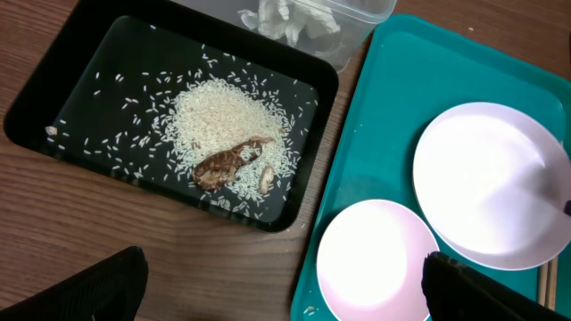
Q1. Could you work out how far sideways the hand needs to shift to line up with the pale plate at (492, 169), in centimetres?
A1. 24.8 right

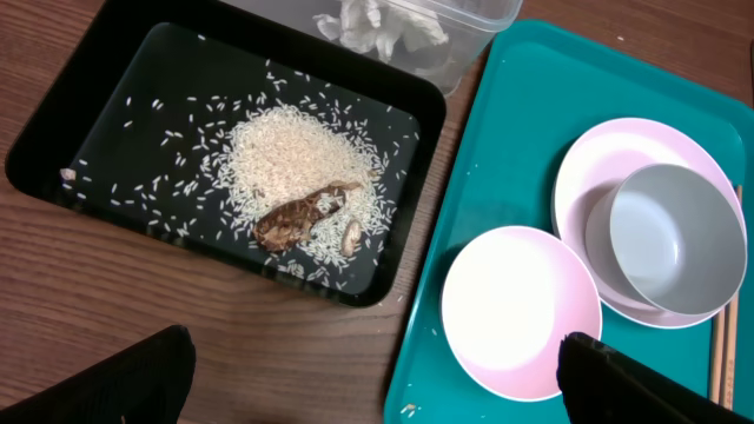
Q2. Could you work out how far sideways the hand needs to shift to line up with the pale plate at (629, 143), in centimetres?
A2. 23.3 right

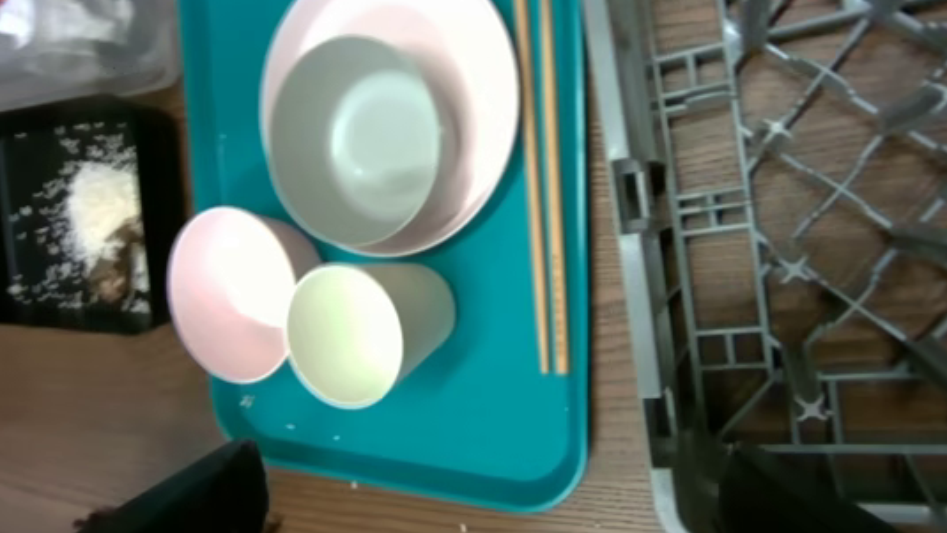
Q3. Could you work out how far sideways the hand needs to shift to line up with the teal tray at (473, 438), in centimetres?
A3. 1.3 left

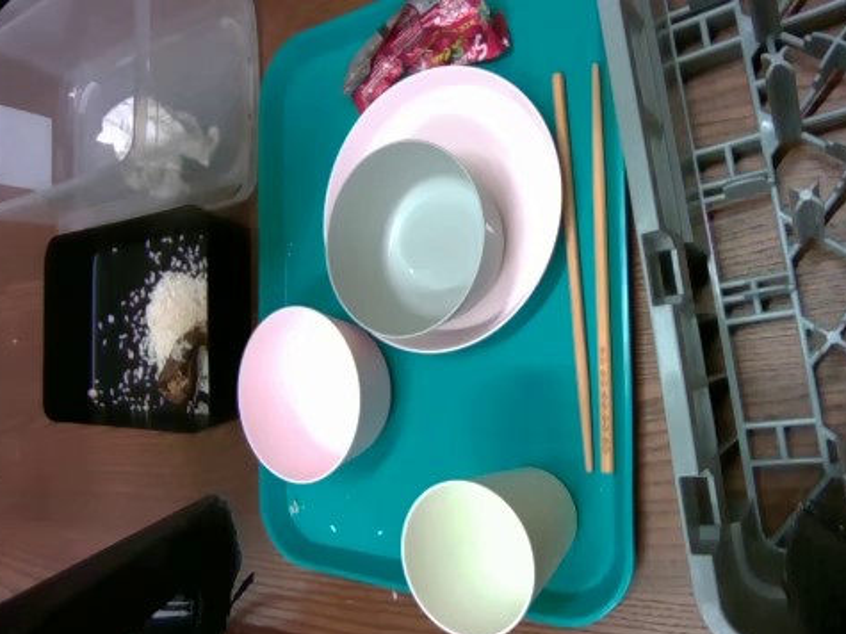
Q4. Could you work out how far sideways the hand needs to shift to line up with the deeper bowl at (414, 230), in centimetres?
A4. 6.8 left

